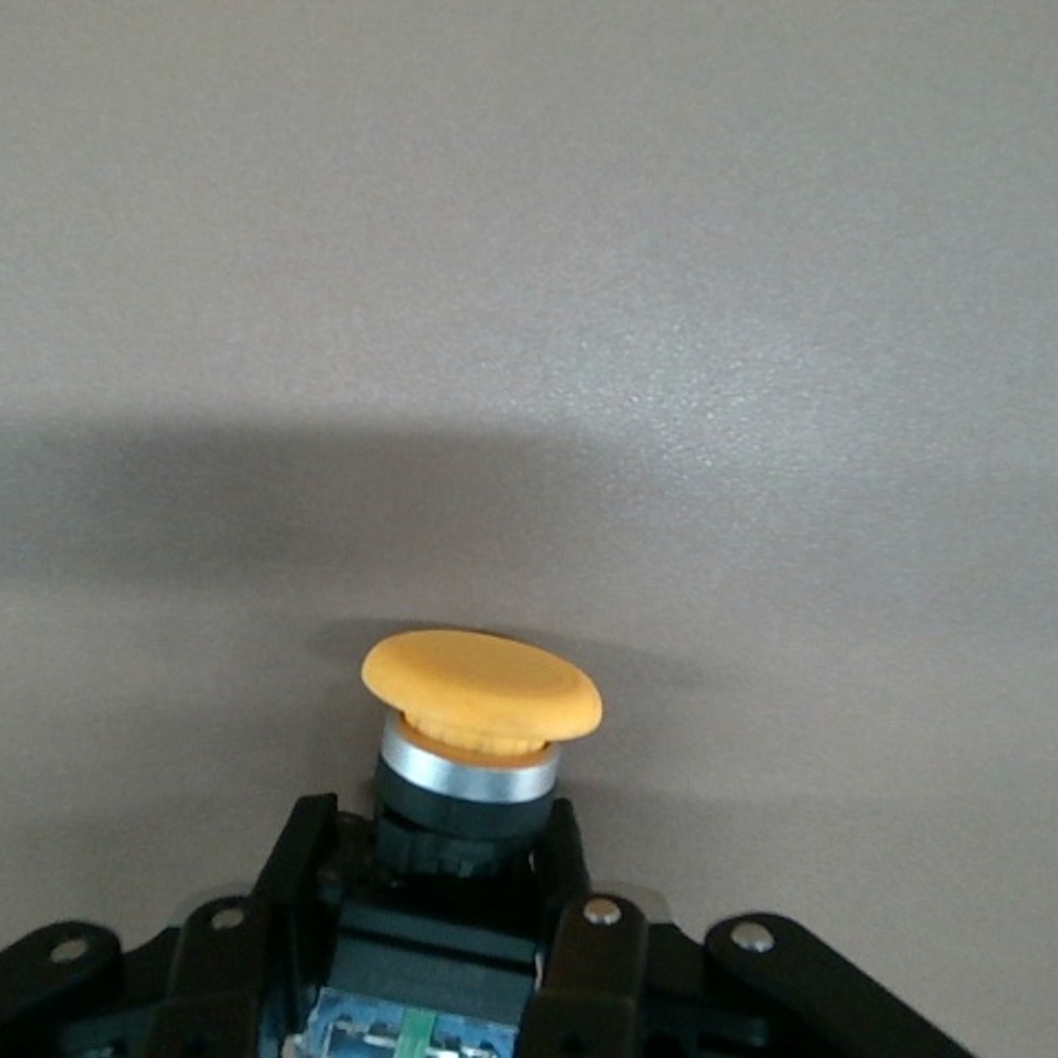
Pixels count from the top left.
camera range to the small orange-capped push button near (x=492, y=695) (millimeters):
133
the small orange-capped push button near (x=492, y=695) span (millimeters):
39
